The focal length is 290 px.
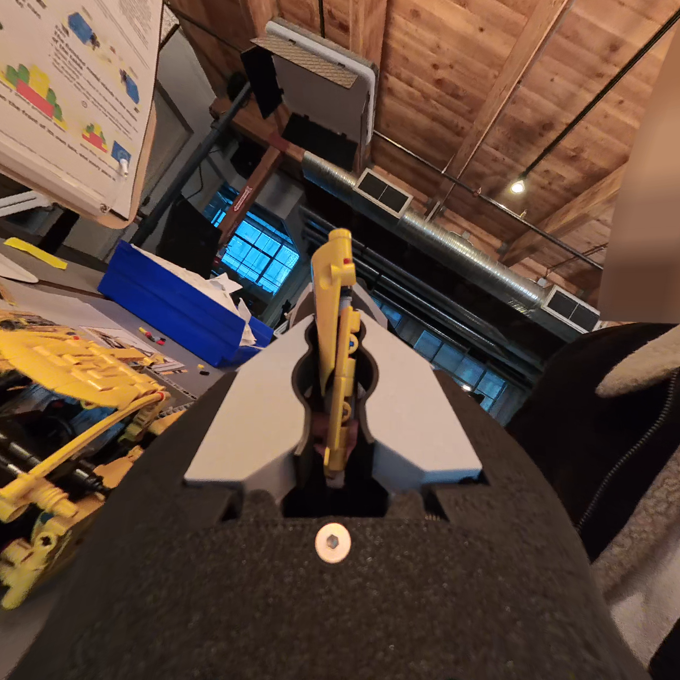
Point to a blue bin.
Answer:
(170, 298)

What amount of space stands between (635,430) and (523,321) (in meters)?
5.33

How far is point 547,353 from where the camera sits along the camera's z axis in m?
4.94

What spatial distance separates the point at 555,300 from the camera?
11.413 feet

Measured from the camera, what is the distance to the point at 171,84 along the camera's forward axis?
12.599 ft

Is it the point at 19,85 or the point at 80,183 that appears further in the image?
the point at 80,183

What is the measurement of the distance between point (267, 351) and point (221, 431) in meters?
0.04

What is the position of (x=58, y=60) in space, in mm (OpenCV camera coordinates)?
(-316, -313, 326)

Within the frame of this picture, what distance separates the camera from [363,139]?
0.77 meters

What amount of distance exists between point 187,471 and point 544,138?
3661mm

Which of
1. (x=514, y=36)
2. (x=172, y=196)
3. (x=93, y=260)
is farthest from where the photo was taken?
(x=93, y=260)

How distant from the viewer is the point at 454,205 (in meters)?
4.06

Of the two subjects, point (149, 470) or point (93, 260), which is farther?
point (93, 260)

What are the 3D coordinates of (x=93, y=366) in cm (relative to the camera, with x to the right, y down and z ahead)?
(-13.7, 1.5, 16.2)

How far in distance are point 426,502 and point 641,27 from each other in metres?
3.12

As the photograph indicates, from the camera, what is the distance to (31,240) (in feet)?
8.84

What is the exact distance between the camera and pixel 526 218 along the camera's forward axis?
357.7cm

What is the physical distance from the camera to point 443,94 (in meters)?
2.78
